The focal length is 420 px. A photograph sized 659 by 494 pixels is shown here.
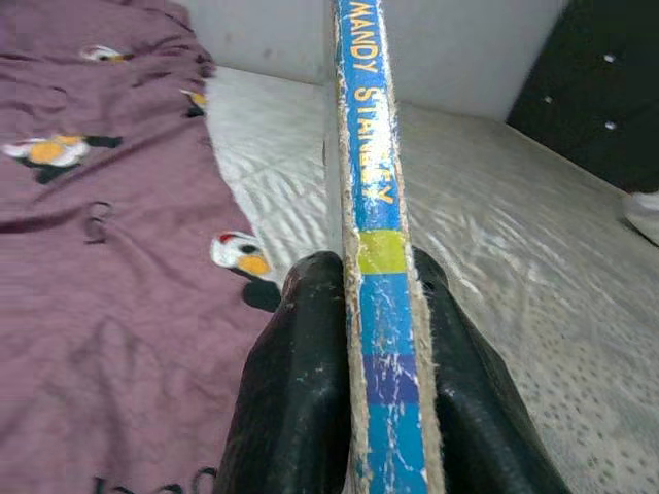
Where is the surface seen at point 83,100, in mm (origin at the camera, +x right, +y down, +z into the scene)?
(-374, -223, 633)

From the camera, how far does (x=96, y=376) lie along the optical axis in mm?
265

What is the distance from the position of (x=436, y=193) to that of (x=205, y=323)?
59.0 cm

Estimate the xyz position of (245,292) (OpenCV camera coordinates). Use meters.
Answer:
(-0.086, 0.045, 0.423)

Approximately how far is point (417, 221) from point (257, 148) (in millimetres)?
320

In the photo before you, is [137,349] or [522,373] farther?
[522,373]

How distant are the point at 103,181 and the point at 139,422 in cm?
35.3

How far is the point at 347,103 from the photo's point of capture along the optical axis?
79 millimetres

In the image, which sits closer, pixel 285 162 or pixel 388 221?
pixel 388 221

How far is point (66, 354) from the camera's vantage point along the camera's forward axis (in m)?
0.264

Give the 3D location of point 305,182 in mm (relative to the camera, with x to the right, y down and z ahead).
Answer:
(-44, -111, 716)

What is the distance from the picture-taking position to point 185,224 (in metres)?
0.482

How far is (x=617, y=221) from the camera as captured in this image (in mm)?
1044

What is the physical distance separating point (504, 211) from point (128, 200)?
70.0cm

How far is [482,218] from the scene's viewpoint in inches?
31.48

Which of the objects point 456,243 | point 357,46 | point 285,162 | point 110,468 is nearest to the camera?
point 357,46

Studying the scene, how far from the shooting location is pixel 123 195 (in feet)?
1.629

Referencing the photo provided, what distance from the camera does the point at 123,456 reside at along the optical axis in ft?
0.777

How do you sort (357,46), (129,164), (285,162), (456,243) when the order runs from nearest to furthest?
(357,46)
(129,164)
(456,243)
(285,162)

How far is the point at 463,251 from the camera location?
2.188ft

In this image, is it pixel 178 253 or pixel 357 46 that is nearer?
pixel 357 46

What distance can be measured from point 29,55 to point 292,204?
55.7cm
